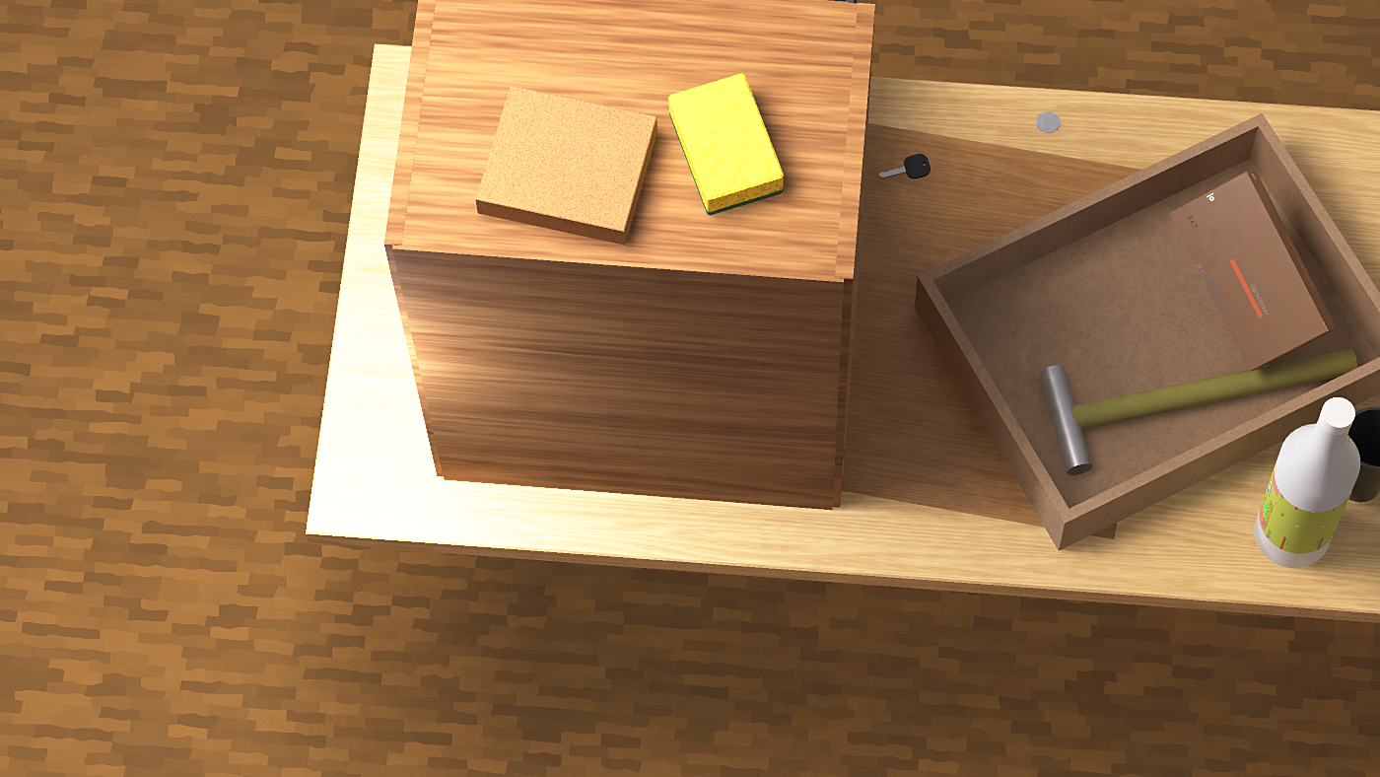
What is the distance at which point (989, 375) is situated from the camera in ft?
11.232

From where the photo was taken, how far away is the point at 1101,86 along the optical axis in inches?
170.56

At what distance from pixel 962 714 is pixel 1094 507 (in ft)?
2.283

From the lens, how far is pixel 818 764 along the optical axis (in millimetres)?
3984

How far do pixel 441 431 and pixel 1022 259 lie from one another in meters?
0.633

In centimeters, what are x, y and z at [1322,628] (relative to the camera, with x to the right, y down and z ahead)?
(73.8, 28.0, 403.9)

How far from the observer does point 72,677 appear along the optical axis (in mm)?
4044

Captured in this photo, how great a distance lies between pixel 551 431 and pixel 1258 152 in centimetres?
80.7

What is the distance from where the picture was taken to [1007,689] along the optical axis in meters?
4.016

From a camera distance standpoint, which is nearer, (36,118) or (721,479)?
(721,479)

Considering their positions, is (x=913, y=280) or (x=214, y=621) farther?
(x=214, y=621)

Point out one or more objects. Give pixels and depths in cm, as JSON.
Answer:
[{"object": "hammer", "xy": [1171, 397], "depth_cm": 346.1}, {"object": "bottle", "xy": [1309, 488], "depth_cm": 324.1}]

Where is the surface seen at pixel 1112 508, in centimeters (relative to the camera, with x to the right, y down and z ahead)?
(41.4, 11.7, 339.1)

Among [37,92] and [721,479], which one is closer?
[721,479]

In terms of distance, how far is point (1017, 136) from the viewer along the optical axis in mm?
3614

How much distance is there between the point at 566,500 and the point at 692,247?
547 mm

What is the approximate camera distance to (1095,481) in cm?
345.3

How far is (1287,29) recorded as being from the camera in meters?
4.360
